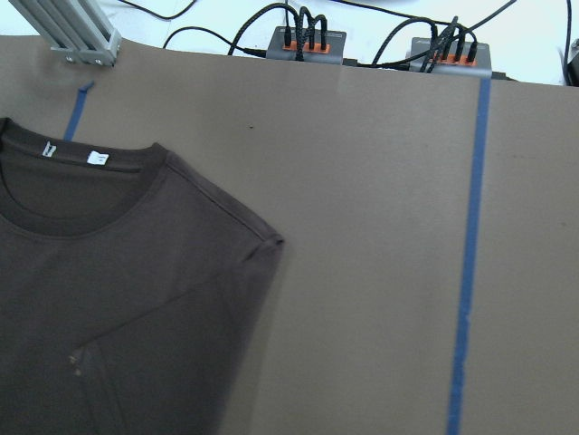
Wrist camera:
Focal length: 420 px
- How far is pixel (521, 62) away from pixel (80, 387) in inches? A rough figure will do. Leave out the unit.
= 23
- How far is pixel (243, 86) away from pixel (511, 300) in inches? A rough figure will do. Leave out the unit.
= 12
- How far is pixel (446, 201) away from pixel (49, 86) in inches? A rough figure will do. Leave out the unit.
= 17
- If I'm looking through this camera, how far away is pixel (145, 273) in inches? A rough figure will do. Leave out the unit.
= 15
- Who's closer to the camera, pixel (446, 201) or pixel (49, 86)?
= pixel (446, 201)
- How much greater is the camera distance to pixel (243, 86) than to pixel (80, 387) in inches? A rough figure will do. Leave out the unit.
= 3
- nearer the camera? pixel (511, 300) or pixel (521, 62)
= pixel (511, 300)
